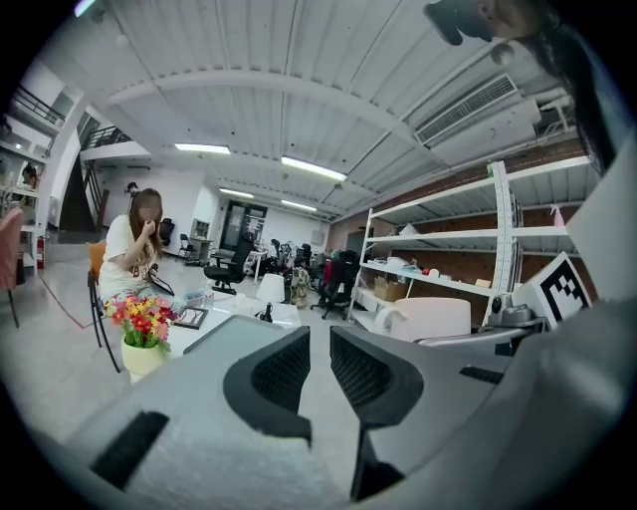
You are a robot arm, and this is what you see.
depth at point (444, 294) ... 1.56 m
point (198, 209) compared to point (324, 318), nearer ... Point (324, 318)
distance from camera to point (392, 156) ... 2.17 m
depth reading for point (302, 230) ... 5.51 m
